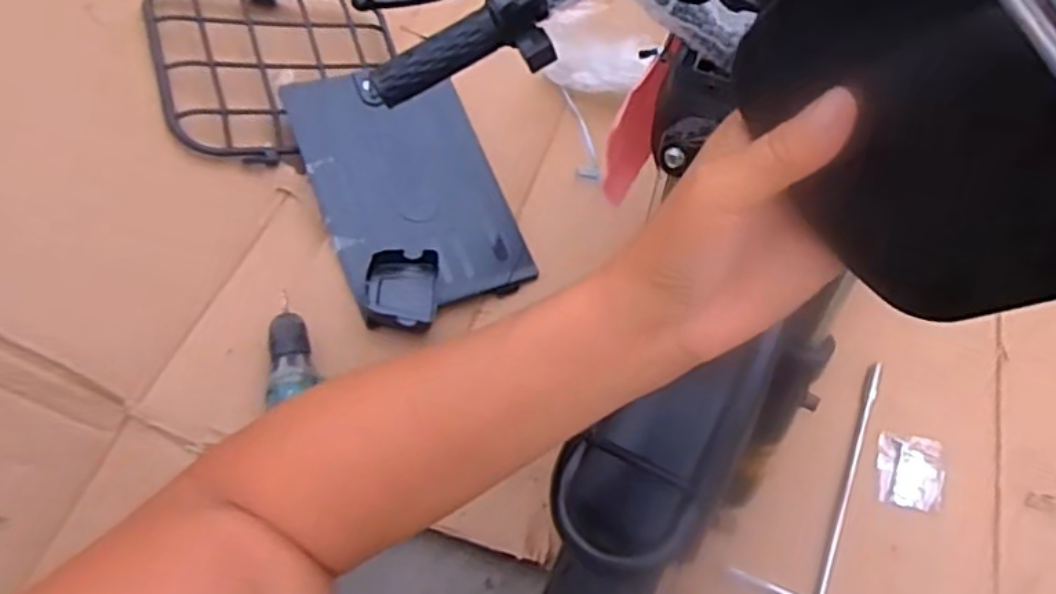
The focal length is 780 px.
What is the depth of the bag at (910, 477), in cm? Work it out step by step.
Edge pixels: (911, 436), (911, 510)
Actual span: about 8.1 cm
Apparent span = 510 - 436 = 74 px
Distance = focal length * actual span / apparent span = 780 * 8.1 / 74 = 85.4 cm
